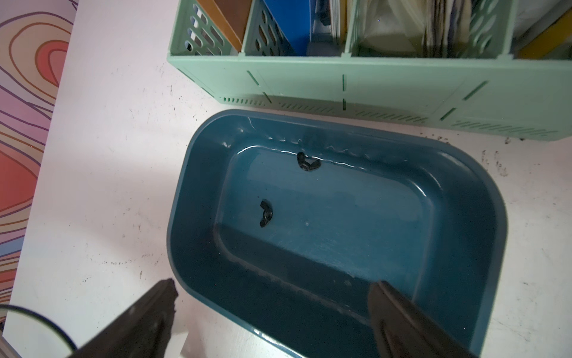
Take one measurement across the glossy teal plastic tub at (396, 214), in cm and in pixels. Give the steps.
Physical size ≈ 25.0 cm
Edge pixels: (171, 215), (499, 270)
Apparent size = √((499 - 171)² + (270 - 215)²) = 333 px
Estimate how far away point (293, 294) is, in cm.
20.8
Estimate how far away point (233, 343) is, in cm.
23.6
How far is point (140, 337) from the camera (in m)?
0.071
